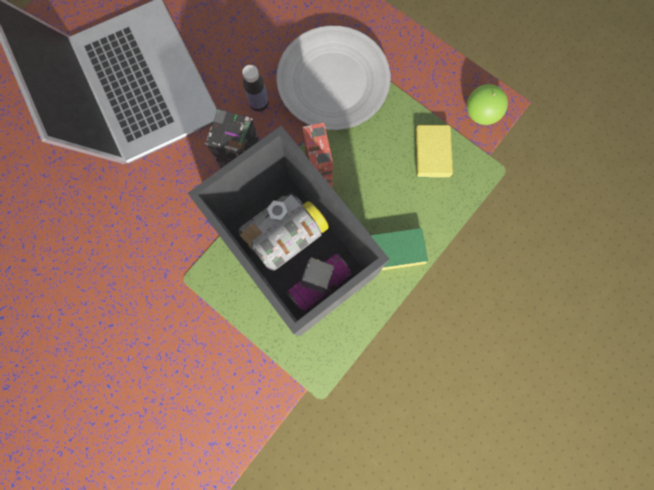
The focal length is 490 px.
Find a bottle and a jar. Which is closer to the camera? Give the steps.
Bottle: at (255, 89), depth ≈ 100.9 cm
Jar: at (289, 235), depth ≈ 83.6 cm
Compare the depths: 83.6 < 100.9
Answer: jar
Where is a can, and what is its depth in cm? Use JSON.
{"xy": [311, 296], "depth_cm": 96.7}
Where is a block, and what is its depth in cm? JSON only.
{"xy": [250, 233], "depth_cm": 88.7}
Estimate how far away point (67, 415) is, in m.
0.98
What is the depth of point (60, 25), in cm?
114.3
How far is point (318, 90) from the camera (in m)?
1.10
